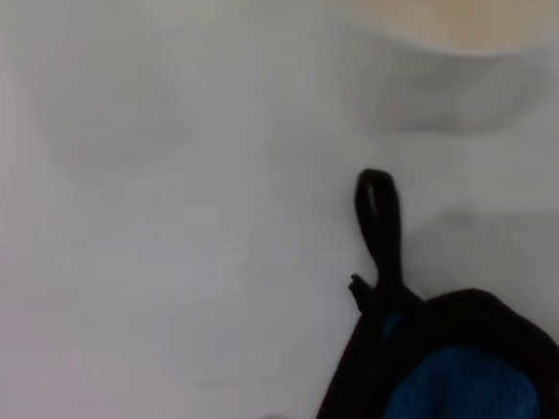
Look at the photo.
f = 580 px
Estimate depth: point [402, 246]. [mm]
Around 199 mm.
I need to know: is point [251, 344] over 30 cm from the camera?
Nope.
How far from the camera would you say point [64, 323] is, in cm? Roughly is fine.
Around 20 cm.
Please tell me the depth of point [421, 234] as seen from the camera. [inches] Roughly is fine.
Around 8 in.
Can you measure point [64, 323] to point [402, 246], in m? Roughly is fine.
Around 0.12 m.
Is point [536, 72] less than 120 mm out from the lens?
Nope.
